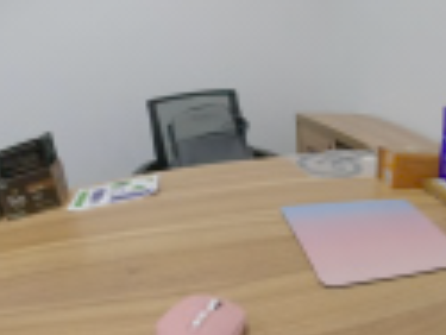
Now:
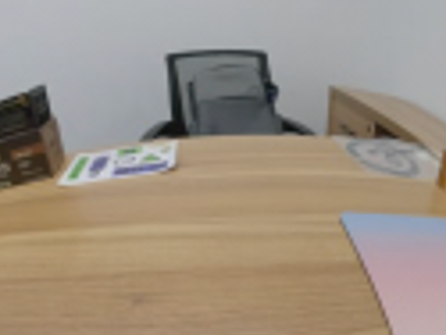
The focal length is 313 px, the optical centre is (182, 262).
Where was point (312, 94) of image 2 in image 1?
[282, 124]
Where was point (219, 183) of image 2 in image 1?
[190, 199]
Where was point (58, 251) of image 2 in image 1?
[73, 251]
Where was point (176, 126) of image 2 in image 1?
[160, 163]
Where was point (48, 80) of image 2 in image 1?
[41, 129]
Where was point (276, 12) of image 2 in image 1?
[243, 50]
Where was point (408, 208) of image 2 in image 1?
[343, 197]
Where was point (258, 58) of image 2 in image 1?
[229, 97]
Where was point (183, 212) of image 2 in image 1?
[163, 219]
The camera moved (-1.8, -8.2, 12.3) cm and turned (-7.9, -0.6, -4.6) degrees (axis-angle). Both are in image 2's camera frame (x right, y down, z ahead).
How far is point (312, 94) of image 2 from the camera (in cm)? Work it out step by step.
Same point in image 1: (282, 124)
Lens distortion: too large to triangulate
Depth: about 141.9 cm
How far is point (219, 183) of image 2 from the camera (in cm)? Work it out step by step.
Same point in image 1: (190, 199)
Lens distortion: small
With the camera's turn undone = (190, 199) rotated by (7.9, 0.6, 4.6) degrees = (201, 154)
Shift in y = 154 - 183 = -29 px
Pixels from centre = 154 - 262 = -108 px
Depth = (focal length * move down - pixels from centre * move ahead) / shift = (313 * (-8.2) - (-108) * 12.3) / (-29) = (-2566.6 - (-1328.4)) / (-29) = -1238.2 / (-29) = 42.7 cm
